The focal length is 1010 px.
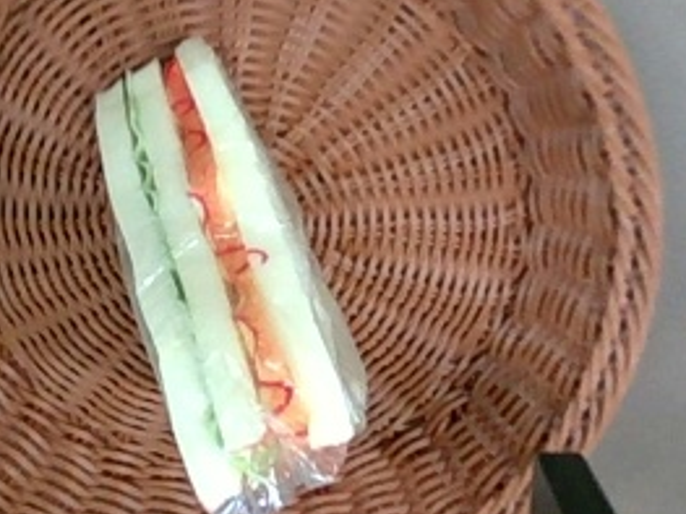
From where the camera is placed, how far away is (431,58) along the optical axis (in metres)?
0.360

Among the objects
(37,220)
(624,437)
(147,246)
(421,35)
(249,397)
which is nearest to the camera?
(249,397)

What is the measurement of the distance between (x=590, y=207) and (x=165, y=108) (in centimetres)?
14.8

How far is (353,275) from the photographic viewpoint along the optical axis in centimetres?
38.5

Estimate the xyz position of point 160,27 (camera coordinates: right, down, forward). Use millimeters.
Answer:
(-65, -82, 354)

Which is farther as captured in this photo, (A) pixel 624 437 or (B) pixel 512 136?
(A) pixel 624 437

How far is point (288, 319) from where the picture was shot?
29.8 cm

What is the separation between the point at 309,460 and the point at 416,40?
15.5cm

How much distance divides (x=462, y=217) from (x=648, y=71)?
0.089 meters

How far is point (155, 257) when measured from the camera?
31.4 centimetres

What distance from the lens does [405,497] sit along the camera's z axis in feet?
1.297

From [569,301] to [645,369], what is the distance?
0.071 m

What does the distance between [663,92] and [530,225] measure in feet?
0.234

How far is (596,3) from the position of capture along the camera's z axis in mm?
312

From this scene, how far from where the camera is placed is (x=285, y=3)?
35.3 centimetres

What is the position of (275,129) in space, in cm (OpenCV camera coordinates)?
(-2.5, -4.7, 36.4)

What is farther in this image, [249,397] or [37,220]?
[37,220]

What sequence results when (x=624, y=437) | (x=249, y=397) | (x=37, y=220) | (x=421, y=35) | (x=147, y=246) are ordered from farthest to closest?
(x=624, y=437) > (x=37, y=220) > (x=421, y=35) > (x=147, y=246) > (x=249, y=397)

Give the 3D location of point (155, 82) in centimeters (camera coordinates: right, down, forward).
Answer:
(-6.4, -5.9, 33.8)

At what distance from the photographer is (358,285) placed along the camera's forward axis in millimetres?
387

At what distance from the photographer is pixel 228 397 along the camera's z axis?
286 millimetres

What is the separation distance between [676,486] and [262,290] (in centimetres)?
22.6

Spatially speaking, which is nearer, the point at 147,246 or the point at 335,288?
the point at 147,246
